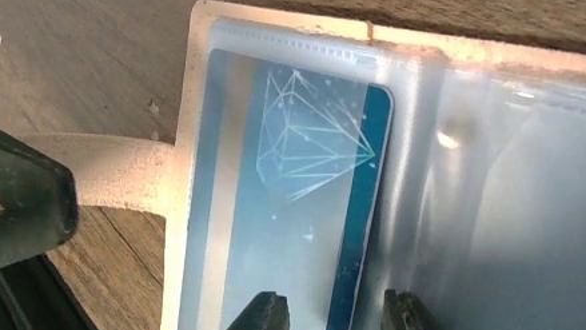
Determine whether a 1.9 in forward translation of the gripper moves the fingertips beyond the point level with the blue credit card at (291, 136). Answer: Yes.
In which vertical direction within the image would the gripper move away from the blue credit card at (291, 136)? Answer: Down.
